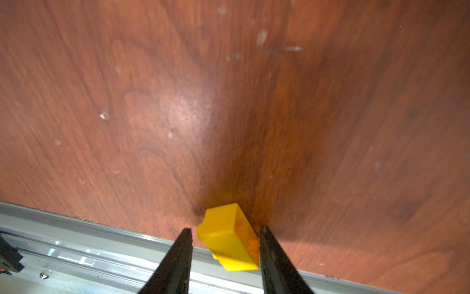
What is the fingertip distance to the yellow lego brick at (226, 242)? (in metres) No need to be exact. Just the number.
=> 0.02
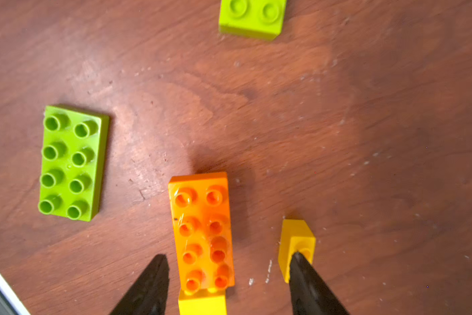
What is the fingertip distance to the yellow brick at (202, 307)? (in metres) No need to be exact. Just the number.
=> 0.08
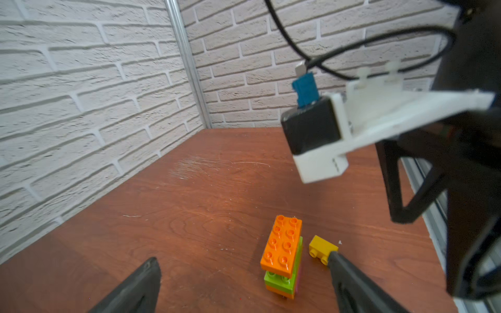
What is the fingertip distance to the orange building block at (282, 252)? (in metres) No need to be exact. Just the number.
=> 0.11
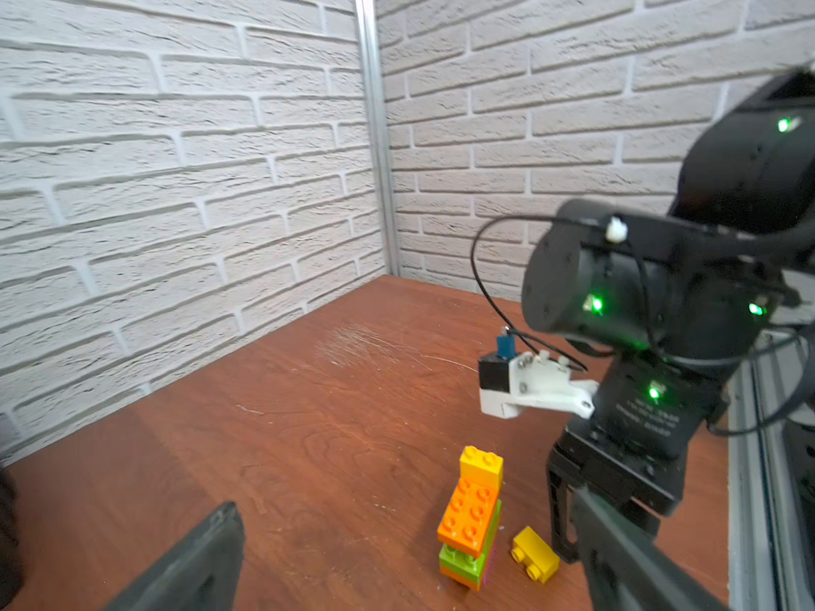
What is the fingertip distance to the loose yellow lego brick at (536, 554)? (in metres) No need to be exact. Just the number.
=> 0.25
